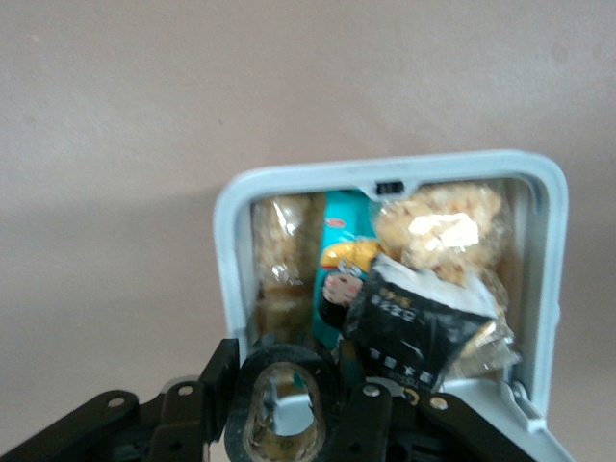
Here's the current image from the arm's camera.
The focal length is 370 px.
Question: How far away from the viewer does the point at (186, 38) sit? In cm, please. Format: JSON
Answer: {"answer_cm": 24.6}

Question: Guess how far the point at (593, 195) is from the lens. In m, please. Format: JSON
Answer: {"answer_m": 0.281}

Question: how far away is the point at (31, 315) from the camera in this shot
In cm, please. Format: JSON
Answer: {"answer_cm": 28.0}

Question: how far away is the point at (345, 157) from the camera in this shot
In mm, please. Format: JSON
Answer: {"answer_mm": 267}

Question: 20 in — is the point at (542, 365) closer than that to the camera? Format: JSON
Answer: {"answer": true}

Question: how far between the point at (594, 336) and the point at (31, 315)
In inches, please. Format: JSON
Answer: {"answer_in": 17.6}

